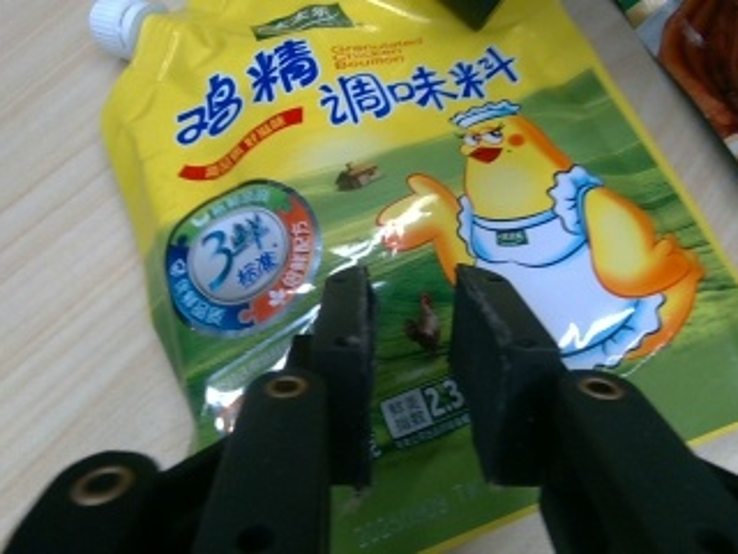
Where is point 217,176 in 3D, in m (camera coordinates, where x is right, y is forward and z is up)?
(-0.042, 0.140, 0.028)

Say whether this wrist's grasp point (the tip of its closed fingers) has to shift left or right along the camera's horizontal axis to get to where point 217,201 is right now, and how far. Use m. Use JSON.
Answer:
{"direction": "left", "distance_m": 0.051}

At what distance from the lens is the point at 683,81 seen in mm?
146

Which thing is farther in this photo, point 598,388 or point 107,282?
point 107,282

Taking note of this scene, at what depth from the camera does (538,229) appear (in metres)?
0.117

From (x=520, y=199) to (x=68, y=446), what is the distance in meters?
0.137

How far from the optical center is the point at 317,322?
8.0 cm

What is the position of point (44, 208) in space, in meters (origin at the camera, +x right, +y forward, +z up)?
(-0.110, 0.168, 0.023)

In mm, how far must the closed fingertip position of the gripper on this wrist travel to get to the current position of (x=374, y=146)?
47

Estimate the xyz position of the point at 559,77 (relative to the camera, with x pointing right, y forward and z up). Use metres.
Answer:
(0.054, 0.142, 0.057)

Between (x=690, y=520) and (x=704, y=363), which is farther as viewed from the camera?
(x=704, y=363)

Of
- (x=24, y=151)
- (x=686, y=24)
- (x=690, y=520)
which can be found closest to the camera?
(x=690, y=520)

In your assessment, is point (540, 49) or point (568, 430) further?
point (540, 49)

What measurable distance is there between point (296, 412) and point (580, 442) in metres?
0.034

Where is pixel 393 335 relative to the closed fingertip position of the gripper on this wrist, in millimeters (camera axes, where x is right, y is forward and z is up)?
(-5, -9, -5)

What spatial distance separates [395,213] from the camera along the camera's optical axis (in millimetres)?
122

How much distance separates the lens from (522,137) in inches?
5.13

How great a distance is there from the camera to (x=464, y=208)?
0.121 meters

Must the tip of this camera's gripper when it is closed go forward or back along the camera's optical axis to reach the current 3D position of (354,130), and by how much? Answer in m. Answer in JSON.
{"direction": "forward", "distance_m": 0.023}

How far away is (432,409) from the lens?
105mm

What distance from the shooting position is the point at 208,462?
2.59 inches

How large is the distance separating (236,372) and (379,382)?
0.108ft

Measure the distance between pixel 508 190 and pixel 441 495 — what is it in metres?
0.071

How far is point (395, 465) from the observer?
0.341 feet

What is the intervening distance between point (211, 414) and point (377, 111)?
0.293ft

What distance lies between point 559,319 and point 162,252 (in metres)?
0.101

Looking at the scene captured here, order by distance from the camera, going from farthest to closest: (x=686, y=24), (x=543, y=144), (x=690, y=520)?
(x=686, y=24)
(x=543, y=144)
(x=690, y=520)
